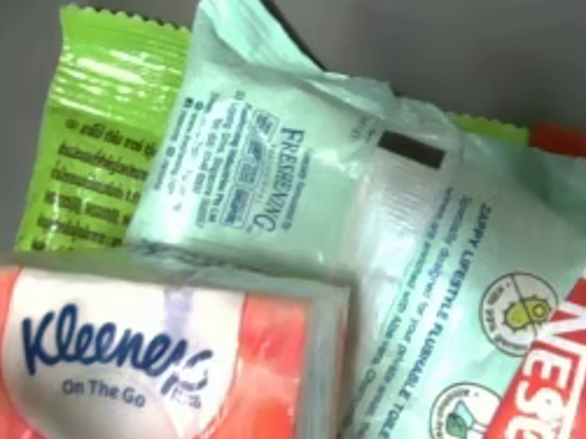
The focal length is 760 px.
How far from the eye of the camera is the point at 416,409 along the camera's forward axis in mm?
132

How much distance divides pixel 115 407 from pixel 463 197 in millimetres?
65

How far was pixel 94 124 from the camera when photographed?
0.153m

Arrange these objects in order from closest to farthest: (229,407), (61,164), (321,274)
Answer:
(229,407), (321,274), (61,164)

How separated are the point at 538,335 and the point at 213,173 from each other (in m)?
0.062

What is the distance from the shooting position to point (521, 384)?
13.1 centimetres

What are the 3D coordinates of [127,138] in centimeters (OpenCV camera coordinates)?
(-3.4, -1.6, 15.3)

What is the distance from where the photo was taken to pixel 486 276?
5.02 inches

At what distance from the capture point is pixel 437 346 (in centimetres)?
13.0

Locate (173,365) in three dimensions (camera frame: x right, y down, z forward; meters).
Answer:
(-0.017, 0.021, 0.109)

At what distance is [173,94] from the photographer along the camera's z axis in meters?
0.150

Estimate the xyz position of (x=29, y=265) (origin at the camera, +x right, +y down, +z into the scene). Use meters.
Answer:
(-0.039, 0.007, 0.111)

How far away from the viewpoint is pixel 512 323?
0.128 m

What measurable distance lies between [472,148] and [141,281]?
62 mm

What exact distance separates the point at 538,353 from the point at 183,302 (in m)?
0.062

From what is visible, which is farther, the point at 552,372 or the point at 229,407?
the point at 552,372

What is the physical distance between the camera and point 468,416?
0.131 meters

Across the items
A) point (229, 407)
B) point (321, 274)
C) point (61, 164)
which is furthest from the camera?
point (61, 164)

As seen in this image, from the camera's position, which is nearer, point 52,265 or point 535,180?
point 52,265

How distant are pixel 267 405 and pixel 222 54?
69 millimetres

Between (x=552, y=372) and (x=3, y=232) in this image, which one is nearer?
(x=552, y=372)

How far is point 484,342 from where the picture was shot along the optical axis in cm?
12.9

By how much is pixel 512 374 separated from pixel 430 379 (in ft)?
0.045
